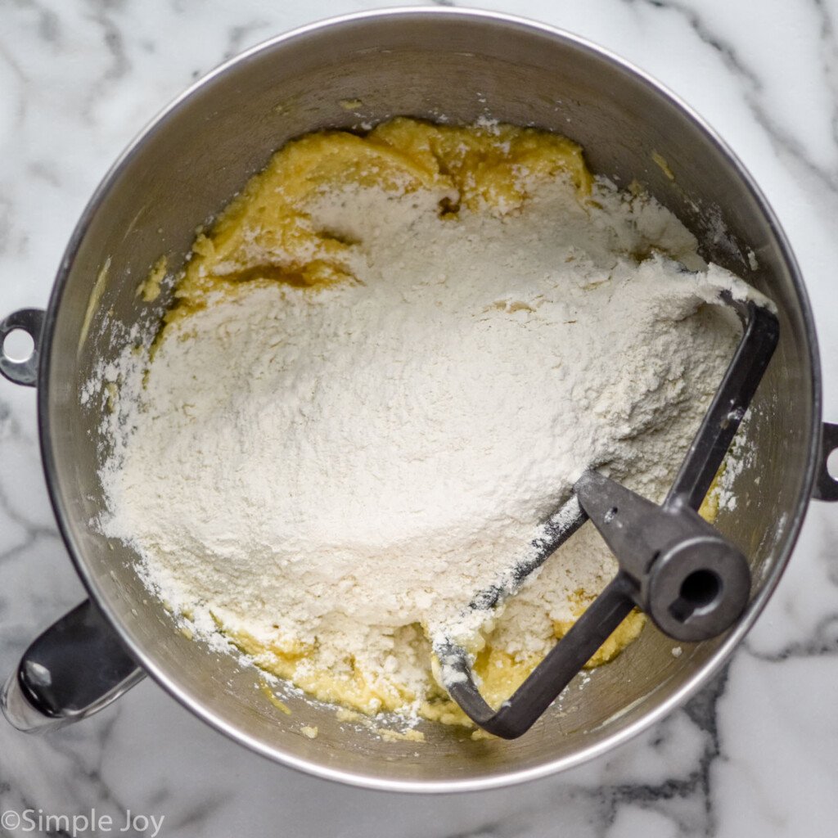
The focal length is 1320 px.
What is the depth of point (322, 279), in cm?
44.7
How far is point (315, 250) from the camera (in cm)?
44.6
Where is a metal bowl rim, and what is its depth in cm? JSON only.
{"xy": [354, 775], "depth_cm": 38.9}
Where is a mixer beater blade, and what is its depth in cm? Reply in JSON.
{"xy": [642, 551], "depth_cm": 35.8}
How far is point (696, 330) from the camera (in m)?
0.43
